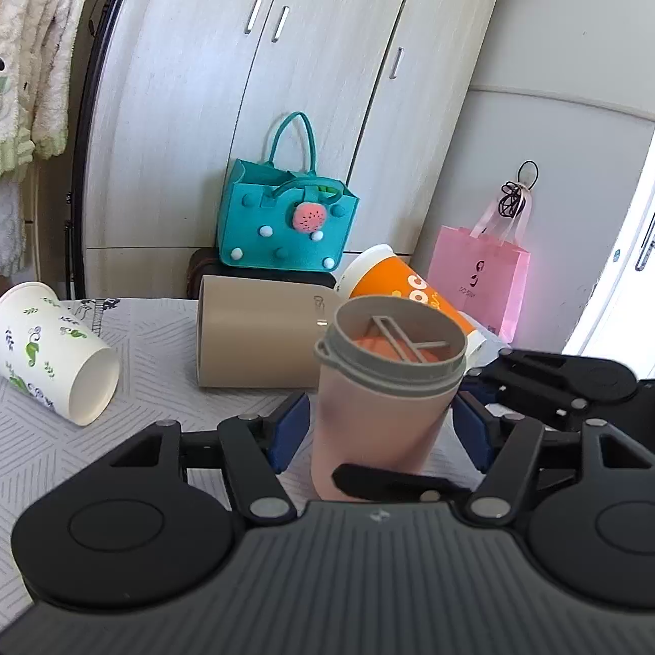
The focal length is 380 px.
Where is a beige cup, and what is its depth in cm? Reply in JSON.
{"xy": [363, 381], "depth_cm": 14.0}
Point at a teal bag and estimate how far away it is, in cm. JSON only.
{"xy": [278, 219], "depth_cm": 75.7}
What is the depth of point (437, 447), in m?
0.261
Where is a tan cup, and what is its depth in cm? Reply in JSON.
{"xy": [259, 330], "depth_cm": 22.3}
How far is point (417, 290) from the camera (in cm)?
33.4
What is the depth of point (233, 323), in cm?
21.4
